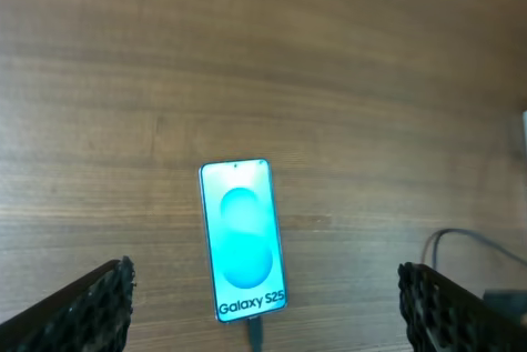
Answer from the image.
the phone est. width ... 6.9 centimetres.
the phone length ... 14.4 centimetres.
